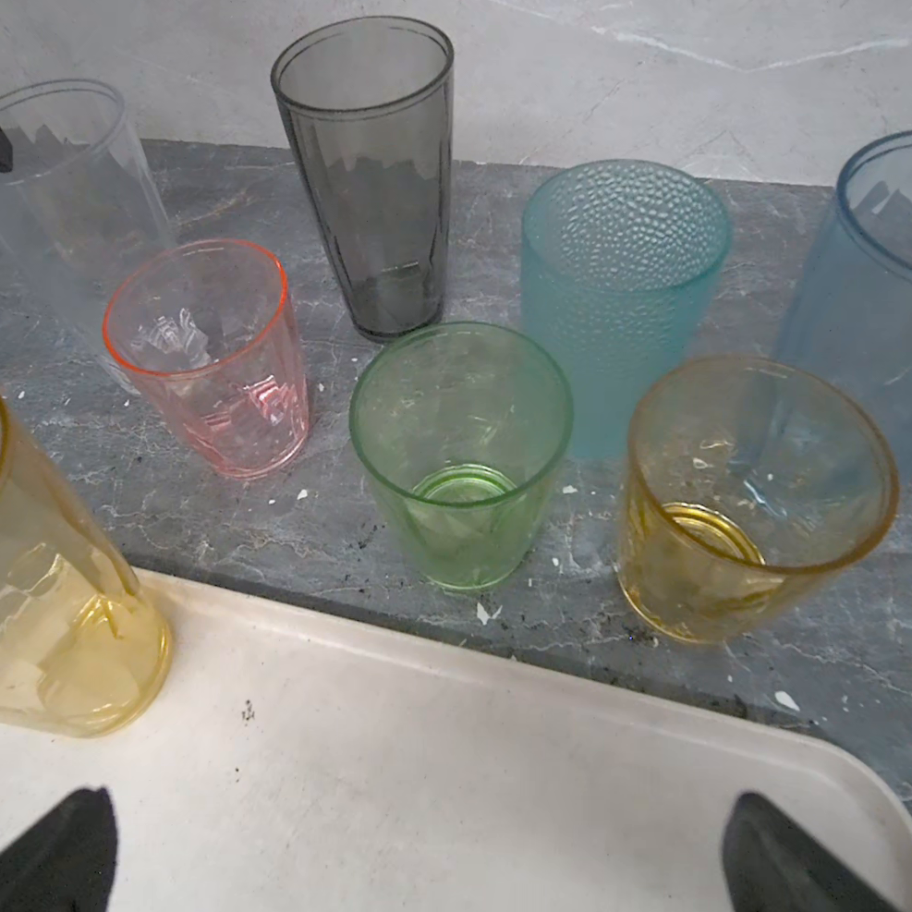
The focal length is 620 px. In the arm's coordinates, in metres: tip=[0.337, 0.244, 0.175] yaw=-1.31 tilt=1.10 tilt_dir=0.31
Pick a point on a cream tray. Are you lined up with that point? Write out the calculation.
Cream tray: at (434, 821)
Spot straight below the gripper: (467, 900)
Error right in the image ~ -0.011 m
Error up in the image ~ 0.024 m
Image right, in the arm's axes = (cos(yaw), sin(yaw)) = (cos(-1.31), sin(-1.31)) = (0.258, -0.966)
Image up, in the arm's axes = (-sin(yaw), cos(yaw)) = (0.966, 0.258)
Move = error right * image right + error up * image up = -0.011 * (0.258, -0.966) + 0.024 * (0.966, 0.258) = (0.020, 0.017) m
New position = tip + move = (0.337, 0.244) + (0.020, 0.017) = (0.357, 0.261) m
Distance to move = sqrt(0.020**2 + 0.017**2) = 0.026 m
Lined up (within 0.02 m)? 0.026 >= 0.02, so no
